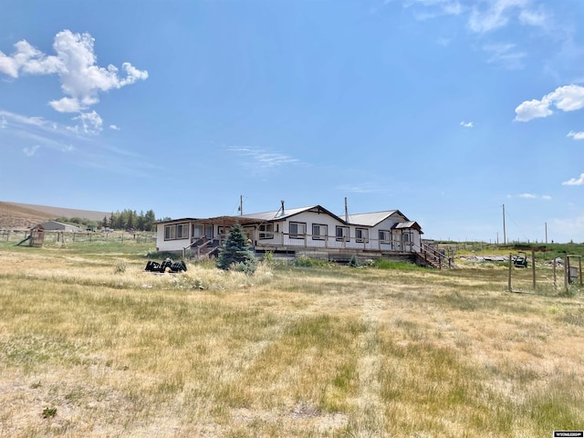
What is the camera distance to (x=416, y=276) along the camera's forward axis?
26.6 m

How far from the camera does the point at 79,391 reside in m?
5.01

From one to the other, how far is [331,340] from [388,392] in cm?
282

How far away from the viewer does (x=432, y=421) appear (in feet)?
14.8

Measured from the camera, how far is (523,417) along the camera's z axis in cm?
470

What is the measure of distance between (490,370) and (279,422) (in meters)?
4.17

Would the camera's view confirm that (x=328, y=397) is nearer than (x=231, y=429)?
No

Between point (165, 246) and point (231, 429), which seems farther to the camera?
point (165, 246)

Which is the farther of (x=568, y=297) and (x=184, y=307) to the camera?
(x=568, y=297)

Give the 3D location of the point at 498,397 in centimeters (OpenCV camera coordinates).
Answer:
(287, 248, 533)

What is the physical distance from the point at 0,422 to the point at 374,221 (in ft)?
124

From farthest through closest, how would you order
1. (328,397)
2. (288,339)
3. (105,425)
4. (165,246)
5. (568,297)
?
(165,246), (568,297), (288,339), (328,397), (105,425)

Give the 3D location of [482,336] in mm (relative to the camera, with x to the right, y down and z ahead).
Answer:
(4462, 2750, 9000)

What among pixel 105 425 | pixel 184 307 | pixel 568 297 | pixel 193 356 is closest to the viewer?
pixel 105 425

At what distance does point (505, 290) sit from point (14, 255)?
96.0ft

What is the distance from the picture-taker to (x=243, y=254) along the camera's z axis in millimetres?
21516

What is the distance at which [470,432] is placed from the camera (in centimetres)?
428

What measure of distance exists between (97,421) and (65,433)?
37cm

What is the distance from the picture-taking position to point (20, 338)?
7.12m

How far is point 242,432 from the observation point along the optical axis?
162 inches

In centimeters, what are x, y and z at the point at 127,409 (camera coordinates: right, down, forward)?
(-196, 226, 456)

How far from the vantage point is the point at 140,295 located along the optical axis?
41.6 ft

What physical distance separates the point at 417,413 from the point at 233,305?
7.99 metres
